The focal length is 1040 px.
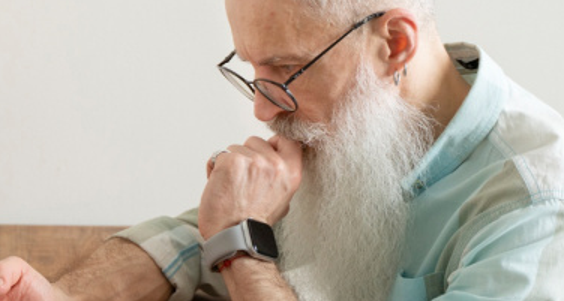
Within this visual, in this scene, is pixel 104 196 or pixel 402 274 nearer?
pixel 402 274

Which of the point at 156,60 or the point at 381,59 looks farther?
the point at 156,60

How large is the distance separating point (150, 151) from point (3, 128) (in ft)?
0.98

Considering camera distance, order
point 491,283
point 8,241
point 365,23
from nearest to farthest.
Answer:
point 491,283, point 365,23, point 8,241

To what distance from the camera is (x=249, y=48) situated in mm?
1414

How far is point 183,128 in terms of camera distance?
210 cm

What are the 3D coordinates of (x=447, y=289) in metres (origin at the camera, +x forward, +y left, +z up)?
(1.25, -0.19, -0.16)

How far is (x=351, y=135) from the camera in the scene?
4.74 ft

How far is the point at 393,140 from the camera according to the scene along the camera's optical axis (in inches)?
56.8

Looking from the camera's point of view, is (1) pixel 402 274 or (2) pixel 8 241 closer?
(1) pixel 402 274

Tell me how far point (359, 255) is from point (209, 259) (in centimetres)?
23

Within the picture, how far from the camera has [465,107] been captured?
1389 mm

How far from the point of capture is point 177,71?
2063mm

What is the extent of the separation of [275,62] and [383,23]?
0.49 ft

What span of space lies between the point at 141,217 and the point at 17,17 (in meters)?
0.48

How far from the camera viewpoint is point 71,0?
1979 millimetres

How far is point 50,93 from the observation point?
2004 mm

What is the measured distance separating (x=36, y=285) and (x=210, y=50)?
86 cm

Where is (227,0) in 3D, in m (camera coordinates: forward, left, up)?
(1.45, 0.08, 0.21)

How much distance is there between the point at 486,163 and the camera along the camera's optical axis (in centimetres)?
138

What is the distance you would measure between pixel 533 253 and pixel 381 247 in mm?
303

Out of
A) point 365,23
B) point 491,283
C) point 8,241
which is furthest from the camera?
point 8,241

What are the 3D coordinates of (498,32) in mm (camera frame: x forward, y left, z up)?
(2230, -446, 248)
